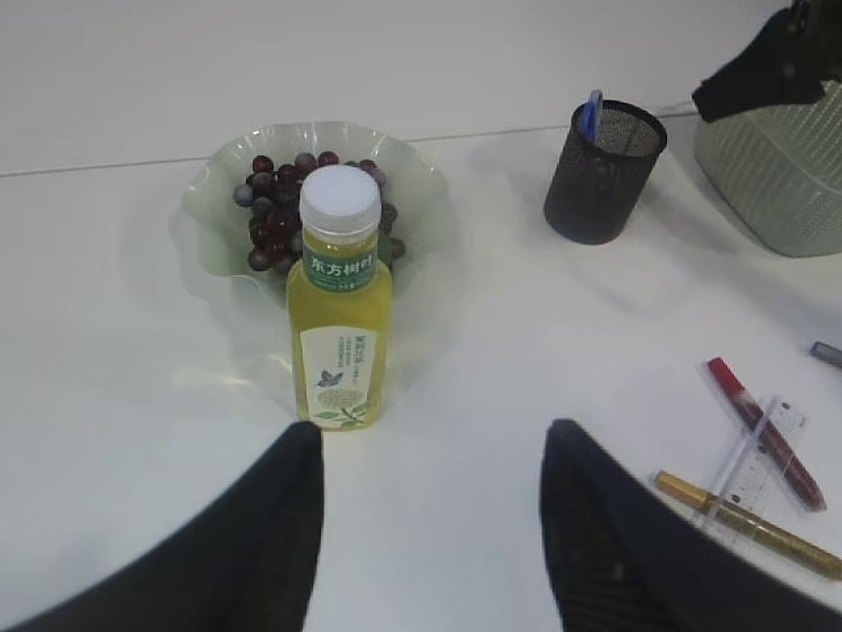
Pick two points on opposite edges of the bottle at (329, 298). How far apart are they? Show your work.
Physical size: about 5.8 cm
Endpoints: (287, 298), (390, 298)
Size in pixels = 390 - 287 = 103 px
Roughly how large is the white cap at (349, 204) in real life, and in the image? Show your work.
Physical size: about 4.0 cm
Endpoints: (300, 204), (380, 204)
Size in pixels = 380 - 300 = 80 px
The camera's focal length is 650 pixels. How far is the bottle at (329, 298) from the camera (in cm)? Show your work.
Depth = focal length * physical size / size in pixels = 650 * 5.8 / 103 = 36.6 cm
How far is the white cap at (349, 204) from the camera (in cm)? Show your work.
Depth = focal length * physical size / size in pixels = 650 * 4.0 / 80 = 32.5 cm
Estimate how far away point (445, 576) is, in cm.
40.7
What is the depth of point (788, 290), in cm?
59.7
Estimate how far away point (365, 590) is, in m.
0.397
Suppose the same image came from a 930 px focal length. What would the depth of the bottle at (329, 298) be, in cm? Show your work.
Depth = focal length * physical size / size in pixels = 930 * 5.8 / 103 = 52.4 cm
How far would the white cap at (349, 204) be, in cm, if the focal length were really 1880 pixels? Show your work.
Depth = focal length * physical size / size in pixels = 1880 * 4.0 / 80 = 94.0 cm
